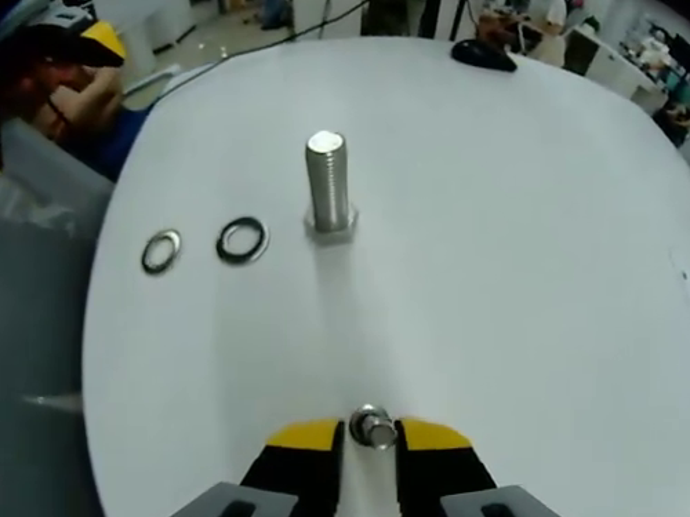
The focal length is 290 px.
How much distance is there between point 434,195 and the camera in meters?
0.195

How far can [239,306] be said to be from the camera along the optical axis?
15.8 centimetres

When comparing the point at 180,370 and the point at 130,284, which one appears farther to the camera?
the point at 130,284

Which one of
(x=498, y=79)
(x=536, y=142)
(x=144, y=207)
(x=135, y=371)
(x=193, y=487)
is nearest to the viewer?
(x=193, y=487)

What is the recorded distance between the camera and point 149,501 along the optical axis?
9.6 centimetres

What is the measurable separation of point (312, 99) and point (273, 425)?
277 mm

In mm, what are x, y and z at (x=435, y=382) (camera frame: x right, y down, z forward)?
(46, 63, 134)

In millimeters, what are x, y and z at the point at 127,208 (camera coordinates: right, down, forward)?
(-192, -50, 204)

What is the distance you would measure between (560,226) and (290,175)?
0.694 ft

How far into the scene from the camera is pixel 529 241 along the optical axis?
176mm

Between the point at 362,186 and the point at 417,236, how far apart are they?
0.174 feet

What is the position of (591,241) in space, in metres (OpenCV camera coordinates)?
(0.201, -0.021, 0.178)

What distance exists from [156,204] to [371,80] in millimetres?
250

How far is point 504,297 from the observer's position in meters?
0.156

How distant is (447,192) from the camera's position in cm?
19.6

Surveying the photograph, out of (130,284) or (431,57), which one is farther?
(431,57)

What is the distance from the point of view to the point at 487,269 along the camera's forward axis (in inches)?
6.53

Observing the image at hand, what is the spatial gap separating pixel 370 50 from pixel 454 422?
1.435 ft

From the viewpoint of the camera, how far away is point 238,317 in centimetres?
15.4

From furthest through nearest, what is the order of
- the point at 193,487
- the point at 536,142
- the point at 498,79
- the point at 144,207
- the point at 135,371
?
1. the point at 498,79
2. the point at 536,142
3. the point at 144,207
4. the point at 135,371
5. the point at 193,487

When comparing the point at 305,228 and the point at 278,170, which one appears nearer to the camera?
the point at 305,228

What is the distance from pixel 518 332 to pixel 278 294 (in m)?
0.141

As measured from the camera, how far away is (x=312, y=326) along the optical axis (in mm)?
151
